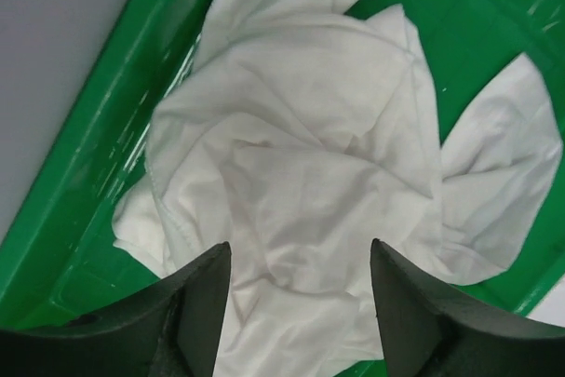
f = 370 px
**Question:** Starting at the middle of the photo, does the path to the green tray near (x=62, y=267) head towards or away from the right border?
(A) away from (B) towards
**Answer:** A

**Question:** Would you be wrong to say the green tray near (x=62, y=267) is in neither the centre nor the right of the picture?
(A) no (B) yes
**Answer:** A

